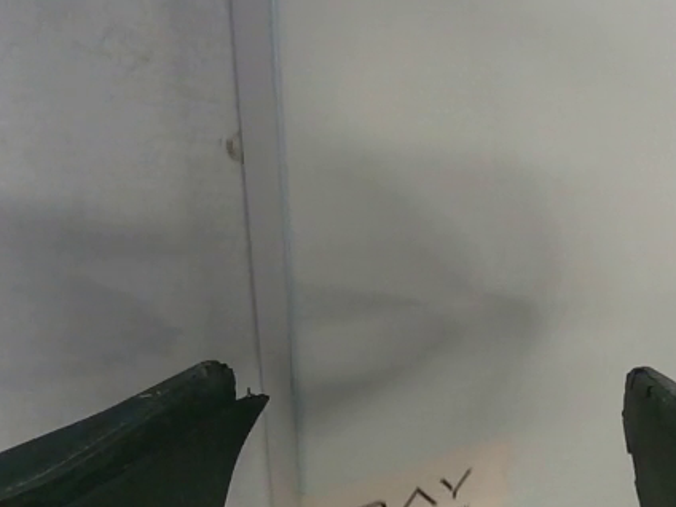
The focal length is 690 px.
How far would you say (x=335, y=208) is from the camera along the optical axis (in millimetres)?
150

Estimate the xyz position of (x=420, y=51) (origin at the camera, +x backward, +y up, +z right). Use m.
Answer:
(-0.153, 0.044, 0.018)

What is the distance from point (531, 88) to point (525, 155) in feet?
0.053

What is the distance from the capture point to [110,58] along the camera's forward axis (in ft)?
0.449

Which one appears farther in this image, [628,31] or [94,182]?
[628,31]

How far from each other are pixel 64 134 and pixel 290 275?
0.161 ft

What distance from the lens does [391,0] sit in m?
0.148

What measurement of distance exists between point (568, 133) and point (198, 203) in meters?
0.092

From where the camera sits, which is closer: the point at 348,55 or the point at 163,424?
the point at 163,424

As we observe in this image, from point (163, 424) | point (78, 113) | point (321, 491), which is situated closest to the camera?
point (163, 424)

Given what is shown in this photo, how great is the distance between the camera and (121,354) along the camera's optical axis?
159mm

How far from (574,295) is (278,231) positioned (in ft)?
0.288

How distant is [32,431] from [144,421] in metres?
0.062

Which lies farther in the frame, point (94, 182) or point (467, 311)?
point (467, 311)

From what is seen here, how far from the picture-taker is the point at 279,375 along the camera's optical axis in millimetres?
159

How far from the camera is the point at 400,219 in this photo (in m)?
0.159

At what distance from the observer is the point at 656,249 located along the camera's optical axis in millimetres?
193

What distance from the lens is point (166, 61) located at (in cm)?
14.0

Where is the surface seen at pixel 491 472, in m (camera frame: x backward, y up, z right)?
(-0.190, -0.063, 0.044)

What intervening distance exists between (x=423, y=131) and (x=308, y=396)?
6.5 cm

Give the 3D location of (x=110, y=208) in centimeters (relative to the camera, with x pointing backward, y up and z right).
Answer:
(-14.7, 0.9, -4.4)

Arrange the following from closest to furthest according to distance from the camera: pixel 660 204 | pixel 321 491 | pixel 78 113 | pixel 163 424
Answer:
1. pixel 163 424
2. pixel 78 113
3. pixel 321 491
4. pixel 660 204

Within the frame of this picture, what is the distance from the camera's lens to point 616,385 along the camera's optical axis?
20.0 cm
